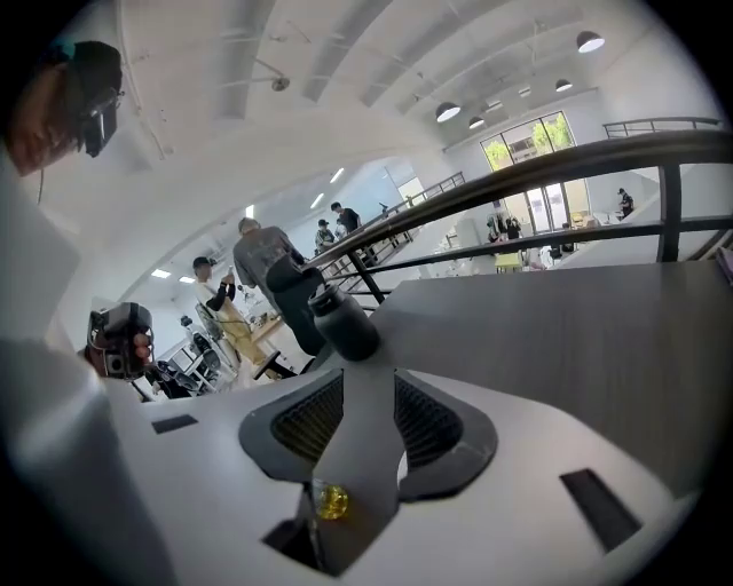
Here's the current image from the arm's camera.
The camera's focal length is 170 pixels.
- How far away does the spot at (297, 287) sit from the point where this was shot? In centimeters, please.
= 98.2
- How far away does the dark bottle at (344, 326) sit from the point where this was shot? In centimeters, please.
= 42.7
- How far away does the spot at (361, 367) sit from the point where this was shot? In centimeters, please.
= 42.3
- How far away does the spot at (316, 337) sit from the point where this was shot? In centimeters, please.
= 110.0
- How far away does the spot at (288, 245) sit from the point where this was shot? In centimeters, please.
= 122.9
- How far away does the spot at (306, 278) sit from the point where this was shot? In centimeters, please.
= 93.5
- Find the depth of the spot at (406, 286). In centimeters, please.
= 63.7
